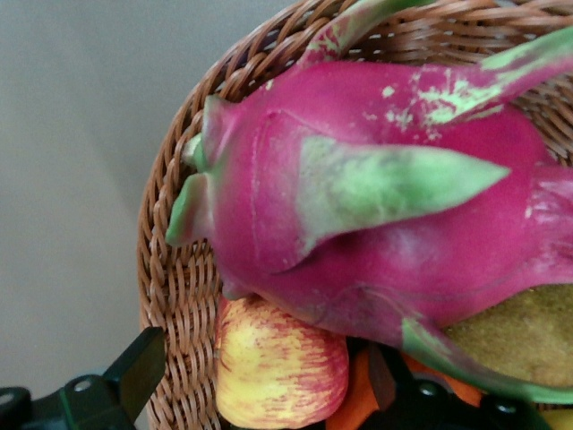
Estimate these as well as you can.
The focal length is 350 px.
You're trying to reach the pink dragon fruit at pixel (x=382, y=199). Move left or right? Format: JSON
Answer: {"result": "right"}
